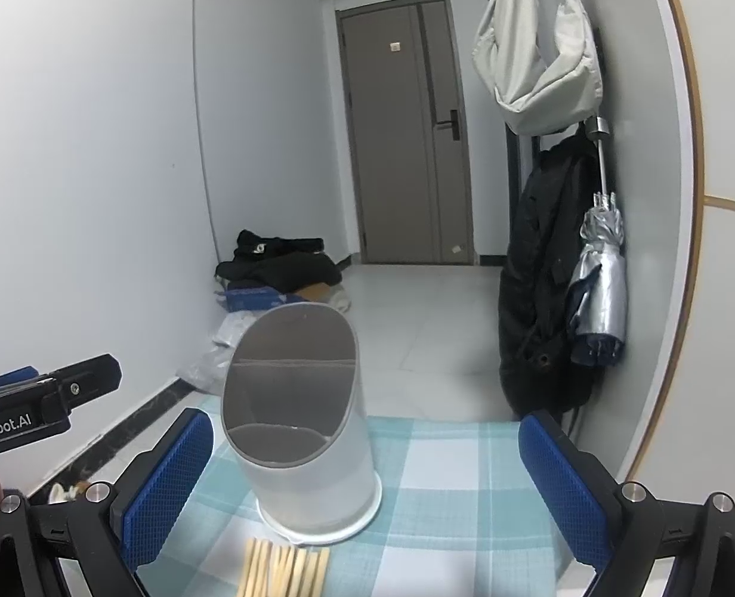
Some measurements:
* **nearest to cam (the surface at (577, 55)|the white bag at (537, 53)):** The surface at (577, 55).
* **the surface at (190, 352) to the silver umbrella at (603, 285) depth separation:** 0.916 meters.
* **closer to camera (the black coat at (543, 297) vs the surface at (334, 110)):** The black coat at (543, 297).
